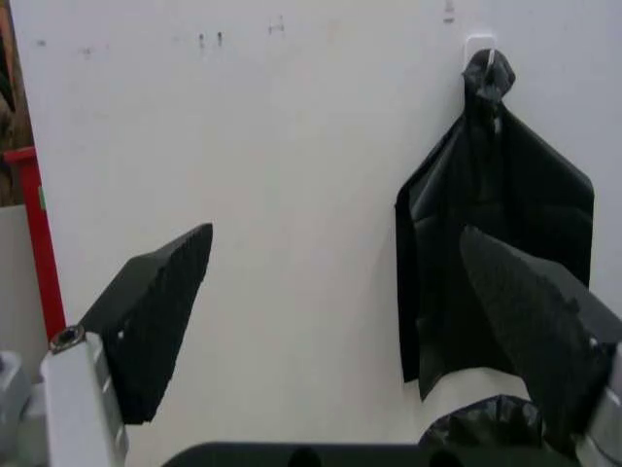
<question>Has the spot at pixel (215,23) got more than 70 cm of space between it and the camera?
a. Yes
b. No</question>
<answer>b</answer>
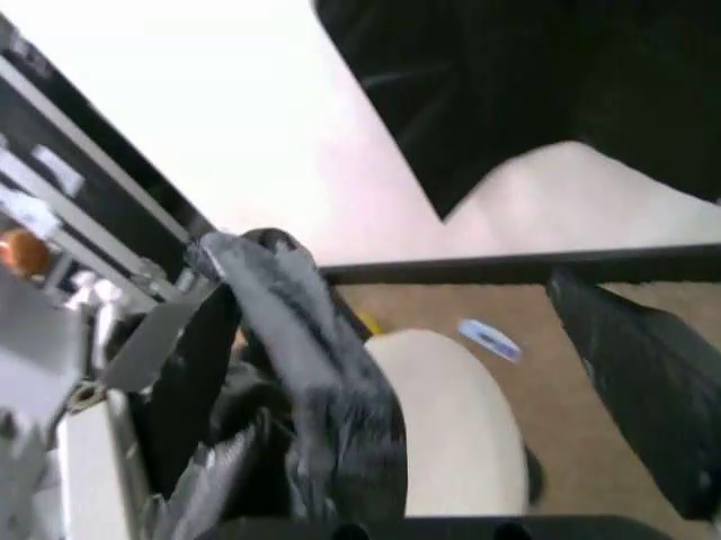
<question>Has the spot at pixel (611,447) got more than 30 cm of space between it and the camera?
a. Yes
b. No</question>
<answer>a</answer>
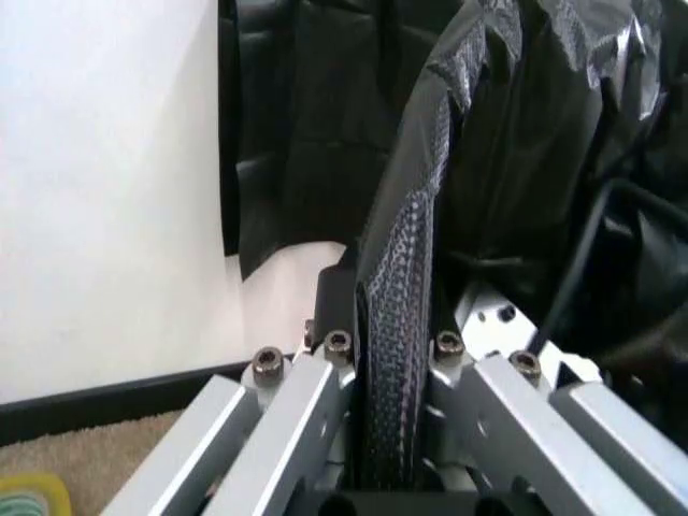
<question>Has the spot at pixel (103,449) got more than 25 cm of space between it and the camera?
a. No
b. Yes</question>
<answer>b</answer>
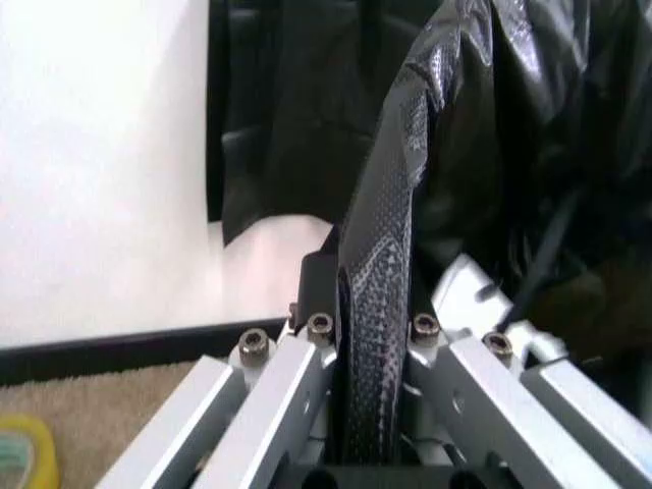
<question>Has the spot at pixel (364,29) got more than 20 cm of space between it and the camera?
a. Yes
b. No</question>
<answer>a</answer>
